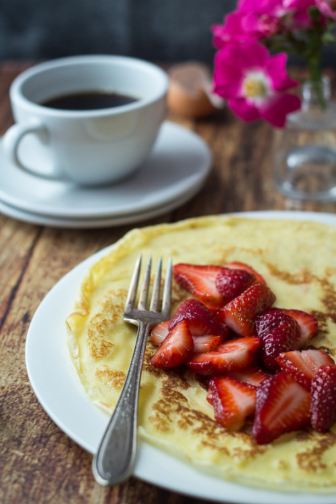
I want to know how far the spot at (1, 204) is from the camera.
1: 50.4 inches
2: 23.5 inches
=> 2: 23.5 inches
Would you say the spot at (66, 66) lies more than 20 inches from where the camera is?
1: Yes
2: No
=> 1: Yes
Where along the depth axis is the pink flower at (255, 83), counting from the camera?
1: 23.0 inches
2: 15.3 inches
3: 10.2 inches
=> 1: 23.0 inches
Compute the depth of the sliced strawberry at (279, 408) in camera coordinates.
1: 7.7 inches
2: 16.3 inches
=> 2: 16.3 inches
